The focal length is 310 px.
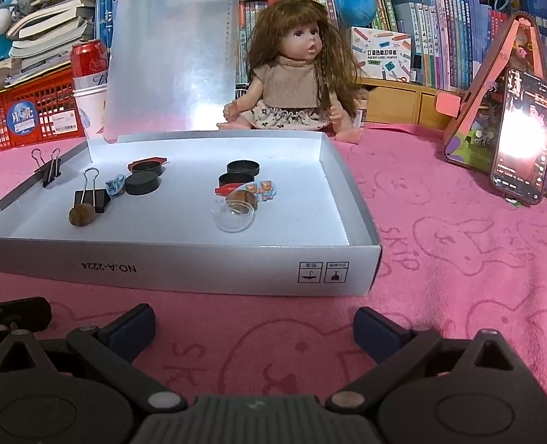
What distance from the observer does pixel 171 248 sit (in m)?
0.155

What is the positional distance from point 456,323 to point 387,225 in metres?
0.109

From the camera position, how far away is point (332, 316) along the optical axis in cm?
16.3

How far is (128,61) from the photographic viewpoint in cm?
44.7

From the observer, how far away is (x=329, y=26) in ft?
1.384

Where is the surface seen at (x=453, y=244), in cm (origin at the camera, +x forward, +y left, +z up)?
(22.4, -14.6, -1.7)

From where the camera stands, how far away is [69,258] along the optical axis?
0.524ft

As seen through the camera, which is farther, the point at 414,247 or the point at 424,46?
the point at 424,46

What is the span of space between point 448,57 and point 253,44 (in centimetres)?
39.4

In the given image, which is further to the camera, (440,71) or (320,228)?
(440,71)

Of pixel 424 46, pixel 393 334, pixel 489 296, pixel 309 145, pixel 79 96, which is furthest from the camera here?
pixel 424 46

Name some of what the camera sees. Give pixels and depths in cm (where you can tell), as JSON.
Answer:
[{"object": "clear dome", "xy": [233, 216]}, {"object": "shallow grey box", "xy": [176, 267], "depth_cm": 16.2}, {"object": "brown nut", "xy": [82, 215], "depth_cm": 22.4}, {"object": "binder clip", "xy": [92, 197], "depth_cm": 24.5}]

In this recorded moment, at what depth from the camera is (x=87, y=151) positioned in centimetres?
34.7

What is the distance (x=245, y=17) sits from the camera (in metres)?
0.469

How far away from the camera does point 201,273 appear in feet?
0.537

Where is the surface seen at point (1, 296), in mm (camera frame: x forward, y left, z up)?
(152, 187, -50)

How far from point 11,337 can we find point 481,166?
0.498 meters

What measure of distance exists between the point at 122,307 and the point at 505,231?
322mm
